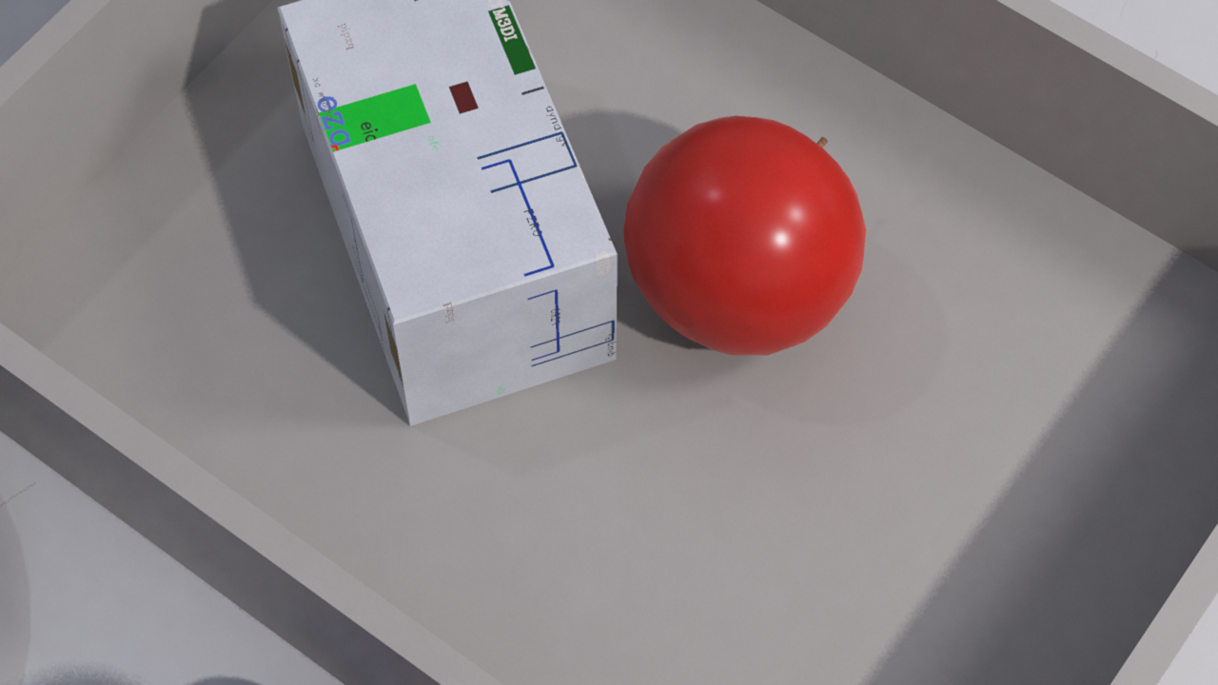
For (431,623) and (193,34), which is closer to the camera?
(431,623)

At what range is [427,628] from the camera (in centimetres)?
70.8

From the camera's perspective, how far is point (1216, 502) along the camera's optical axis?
72.9 cm

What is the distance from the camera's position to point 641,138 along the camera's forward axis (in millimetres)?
794

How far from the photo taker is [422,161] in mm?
705

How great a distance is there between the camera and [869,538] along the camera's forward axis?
72.3 centimetres

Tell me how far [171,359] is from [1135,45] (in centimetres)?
36.0

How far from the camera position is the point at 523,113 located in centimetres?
71.4

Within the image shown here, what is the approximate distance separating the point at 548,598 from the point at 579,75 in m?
0.200

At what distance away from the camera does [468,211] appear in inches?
27.43

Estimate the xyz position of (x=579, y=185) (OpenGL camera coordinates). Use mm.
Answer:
(-9, 49, -701)

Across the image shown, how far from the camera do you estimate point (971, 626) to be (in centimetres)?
70.9

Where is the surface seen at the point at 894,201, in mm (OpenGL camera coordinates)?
(99, 49, -782)

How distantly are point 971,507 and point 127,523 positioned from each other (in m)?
0.272

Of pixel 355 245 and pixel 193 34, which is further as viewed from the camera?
pixel 193 34

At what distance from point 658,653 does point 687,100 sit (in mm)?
207

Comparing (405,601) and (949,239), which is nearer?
(405,601)
